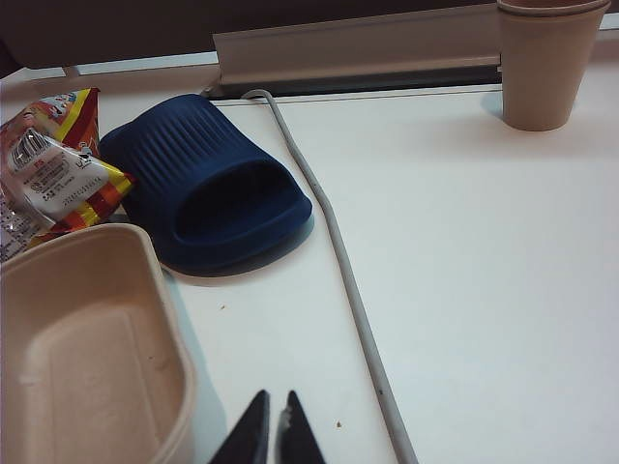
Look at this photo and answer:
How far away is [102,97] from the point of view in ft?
2.167

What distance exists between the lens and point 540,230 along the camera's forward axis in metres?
0.286

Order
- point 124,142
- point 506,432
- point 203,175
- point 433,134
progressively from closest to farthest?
1. point 506,432
2. point 203,175
3. point 124,142
4. point 433,134

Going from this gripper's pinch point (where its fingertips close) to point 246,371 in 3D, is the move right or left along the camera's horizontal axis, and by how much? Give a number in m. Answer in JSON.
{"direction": "left", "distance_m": 0.029}

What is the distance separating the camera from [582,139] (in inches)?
14.12

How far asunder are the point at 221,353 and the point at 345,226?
0.127 metres

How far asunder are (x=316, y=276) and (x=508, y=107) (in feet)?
0.791

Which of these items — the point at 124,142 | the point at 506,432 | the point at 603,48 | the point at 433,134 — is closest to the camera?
the point at 506,432

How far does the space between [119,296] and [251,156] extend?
0.133 m

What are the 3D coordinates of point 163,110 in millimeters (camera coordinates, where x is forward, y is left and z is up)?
(343, 118, 93)

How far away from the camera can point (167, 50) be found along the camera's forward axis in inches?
26.83

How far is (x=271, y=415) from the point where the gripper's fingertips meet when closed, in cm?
13.5

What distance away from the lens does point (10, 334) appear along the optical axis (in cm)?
26.7

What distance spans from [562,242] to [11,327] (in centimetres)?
34.4

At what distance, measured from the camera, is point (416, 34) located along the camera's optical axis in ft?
1.763

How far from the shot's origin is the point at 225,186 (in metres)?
0.351

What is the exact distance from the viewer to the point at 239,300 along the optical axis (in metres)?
0.284

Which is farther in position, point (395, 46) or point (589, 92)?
point (395, 46)

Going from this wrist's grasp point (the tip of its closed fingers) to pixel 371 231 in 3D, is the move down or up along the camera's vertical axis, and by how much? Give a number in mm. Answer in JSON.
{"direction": "up", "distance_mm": 36}

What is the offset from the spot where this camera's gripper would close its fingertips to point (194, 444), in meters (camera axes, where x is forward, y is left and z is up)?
(0.117, 0.049, -0.066)

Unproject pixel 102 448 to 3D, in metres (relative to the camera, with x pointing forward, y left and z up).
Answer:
(0.219, 0.106, -0.108)

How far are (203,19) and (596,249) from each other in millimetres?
583

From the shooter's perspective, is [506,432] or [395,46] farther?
[395,46]

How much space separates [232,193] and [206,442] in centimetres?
18.7

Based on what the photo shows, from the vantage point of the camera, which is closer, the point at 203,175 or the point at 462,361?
the point at 462,361

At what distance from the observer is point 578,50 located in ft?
1.093

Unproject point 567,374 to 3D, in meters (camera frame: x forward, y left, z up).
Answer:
(0.208, -0.119, -0.068)
